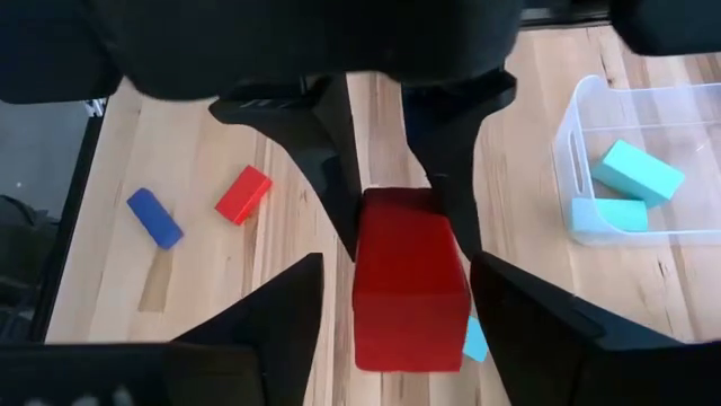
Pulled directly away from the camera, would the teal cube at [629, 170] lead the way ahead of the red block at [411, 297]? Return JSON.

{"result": "yes"}

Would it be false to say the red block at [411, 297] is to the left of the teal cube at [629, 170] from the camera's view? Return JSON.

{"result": "no"}

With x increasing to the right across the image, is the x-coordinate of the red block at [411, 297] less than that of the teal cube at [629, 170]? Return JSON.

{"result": "yes"}

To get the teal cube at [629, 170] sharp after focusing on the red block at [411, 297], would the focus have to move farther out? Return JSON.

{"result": "yes"}

